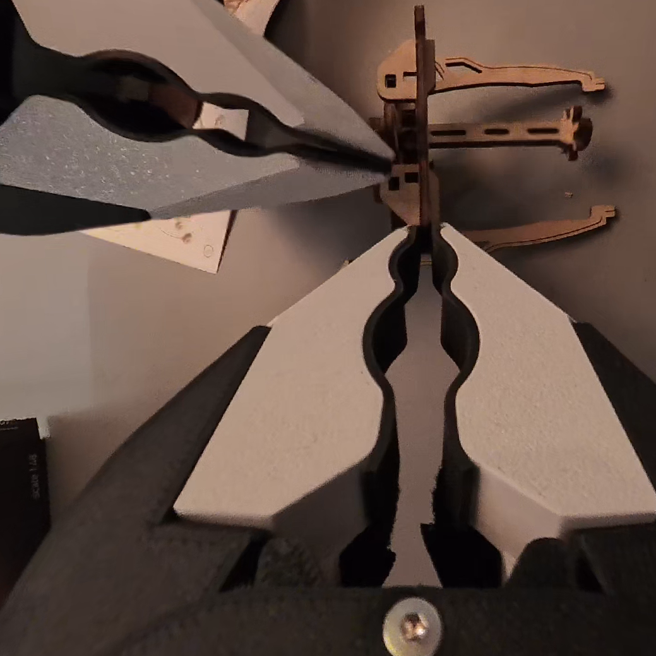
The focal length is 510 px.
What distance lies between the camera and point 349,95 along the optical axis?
8.88 inches

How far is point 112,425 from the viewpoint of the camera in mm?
301

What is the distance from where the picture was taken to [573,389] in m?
0.077

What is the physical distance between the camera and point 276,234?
0.246 m

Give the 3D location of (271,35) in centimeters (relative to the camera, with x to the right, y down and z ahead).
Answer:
(-2.6, -15.0, 25.5)

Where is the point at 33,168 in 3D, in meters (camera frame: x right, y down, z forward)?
(-0.073, -0.043, 0.148)

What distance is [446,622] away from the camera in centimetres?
5.3

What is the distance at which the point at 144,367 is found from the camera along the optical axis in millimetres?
290

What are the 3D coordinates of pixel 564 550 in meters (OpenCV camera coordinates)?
(0.029, 0.026, 0.059)

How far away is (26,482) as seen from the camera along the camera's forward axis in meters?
0.316

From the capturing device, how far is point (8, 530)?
30.4 cm

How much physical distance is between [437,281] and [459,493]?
61 mm

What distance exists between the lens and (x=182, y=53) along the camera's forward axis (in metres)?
0.128
